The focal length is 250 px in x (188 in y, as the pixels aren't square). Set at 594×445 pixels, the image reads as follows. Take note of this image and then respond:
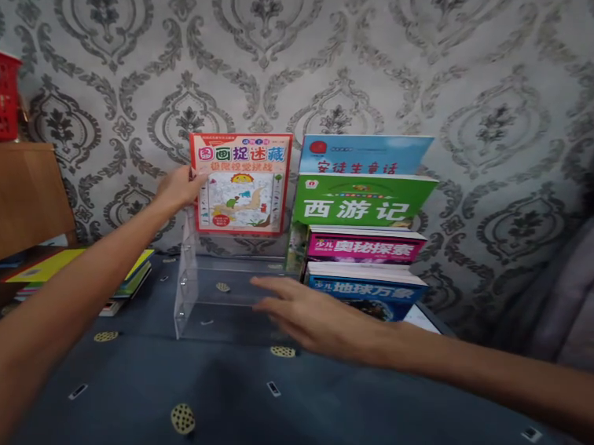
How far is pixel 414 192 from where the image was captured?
375 millimetres

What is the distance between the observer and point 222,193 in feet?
1.397

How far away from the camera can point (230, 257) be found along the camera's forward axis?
0.745 m

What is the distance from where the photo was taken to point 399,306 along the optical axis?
16.03 inches

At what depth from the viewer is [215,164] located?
1.308ft

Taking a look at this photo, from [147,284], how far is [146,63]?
0.685 metres

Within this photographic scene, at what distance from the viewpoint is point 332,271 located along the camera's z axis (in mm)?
372

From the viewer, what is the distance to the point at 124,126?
532 millimetres

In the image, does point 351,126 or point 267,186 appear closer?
point 267,186

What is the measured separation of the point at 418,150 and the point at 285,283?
299mm

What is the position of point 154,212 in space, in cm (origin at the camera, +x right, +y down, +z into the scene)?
(-17.9, -1.6, 28.2)

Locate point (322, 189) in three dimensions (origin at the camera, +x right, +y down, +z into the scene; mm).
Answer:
(32, -61, 362)

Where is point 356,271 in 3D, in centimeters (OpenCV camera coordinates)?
(7.7, 8.9, 38.2)

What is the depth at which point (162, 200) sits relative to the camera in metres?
0.297

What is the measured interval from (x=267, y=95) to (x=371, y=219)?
0.444 m

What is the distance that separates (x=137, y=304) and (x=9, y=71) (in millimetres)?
656

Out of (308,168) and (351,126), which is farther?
(351,126)

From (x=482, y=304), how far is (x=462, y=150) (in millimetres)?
672

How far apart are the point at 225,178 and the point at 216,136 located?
92 millimetres

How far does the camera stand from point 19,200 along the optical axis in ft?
1.463

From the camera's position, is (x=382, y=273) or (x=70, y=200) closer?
(x=382, y=273)
